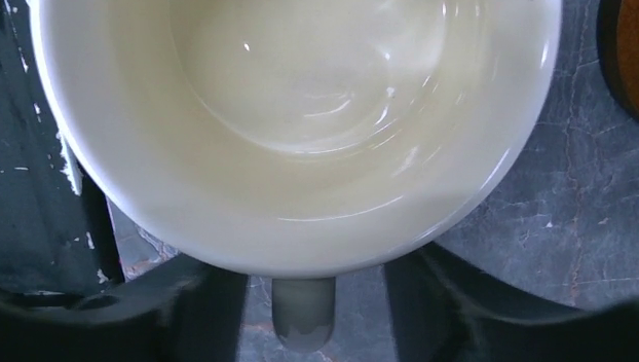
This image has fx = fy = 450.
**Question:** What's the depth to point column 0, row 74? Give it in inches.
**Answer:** 6.6

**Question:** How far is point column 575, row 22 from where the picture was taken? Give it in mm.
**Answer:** 161

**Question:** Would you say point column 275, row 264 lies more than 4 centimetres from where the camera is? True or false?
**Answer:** True.

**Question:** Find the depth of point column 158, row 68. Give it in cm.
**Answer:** 10.1

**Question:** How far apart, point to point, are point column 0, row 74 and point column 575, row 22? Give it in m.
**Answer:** 0.217

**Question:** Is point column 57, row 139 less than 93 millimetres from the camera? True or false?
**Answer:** False.

